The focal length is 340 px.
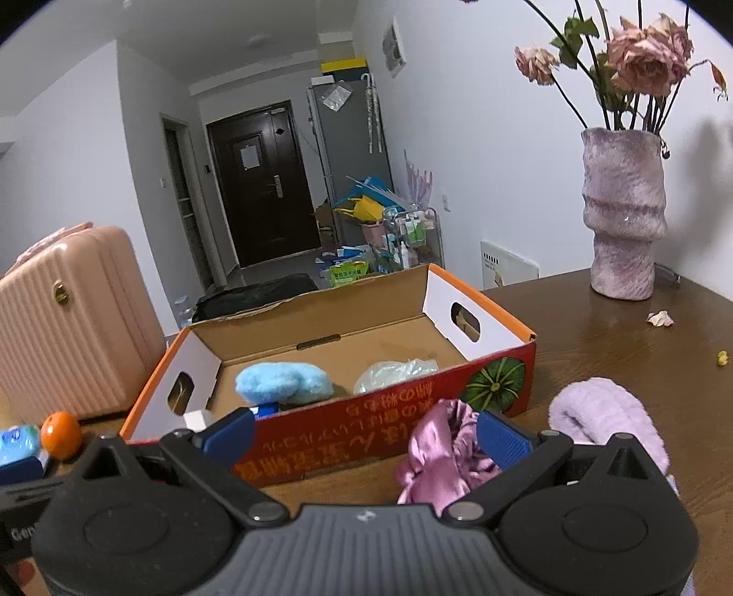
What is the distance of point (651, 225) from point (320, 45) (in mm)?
3759

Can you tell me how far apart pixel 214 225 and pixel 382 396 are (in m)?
4.31

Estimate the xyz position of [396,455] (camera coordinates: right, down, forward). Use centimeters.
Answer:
(2.2, 9.5, 25.1)

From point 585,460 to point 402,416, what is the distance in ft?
0.54

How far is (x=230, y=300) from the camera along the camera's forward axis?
116.5cm

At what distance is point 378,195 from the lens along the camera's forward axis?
2.28m

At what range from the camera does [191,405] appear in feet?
1.05

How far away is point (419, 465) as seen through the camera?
18.8 centimetres

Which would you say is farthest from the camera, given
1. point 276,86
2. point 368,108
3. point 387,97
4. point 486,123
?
point 276,86

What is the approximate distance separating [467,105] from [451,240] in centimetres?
78.4

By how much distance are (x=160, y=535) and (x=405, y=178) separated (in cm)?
253.4

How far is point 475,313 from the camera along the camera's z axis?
324 mm

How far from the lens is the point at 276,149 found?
12.982ft

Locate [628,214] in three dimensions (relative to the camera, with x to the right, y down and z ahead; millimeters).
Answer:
(339, -151, 328)

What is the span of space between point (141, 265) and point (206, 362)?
2.48m

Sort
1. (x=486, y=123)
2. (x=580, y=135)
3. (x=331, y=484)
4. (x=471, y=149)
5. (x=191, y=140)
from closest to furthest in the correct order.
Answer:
(x=331, y=484)
(x=580, y=135)
(x=486, y=123)
(x=471, y=149)
(x=191, y=140)

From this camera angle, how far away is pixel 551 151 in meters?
0.75

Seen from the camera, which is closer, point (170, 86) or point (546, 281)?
point (546, 281)

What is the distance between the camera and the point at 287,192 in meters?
4.23

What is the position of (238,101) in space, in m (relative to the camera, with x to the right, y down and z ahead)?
(-1.710, -3.050, 3.543)

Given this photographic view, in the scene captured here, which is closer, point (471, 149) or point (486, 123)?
point (486, 123)

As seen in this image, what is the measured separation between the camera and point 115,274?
33.8 cm

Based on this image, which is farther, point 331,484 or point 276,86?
point 276,86
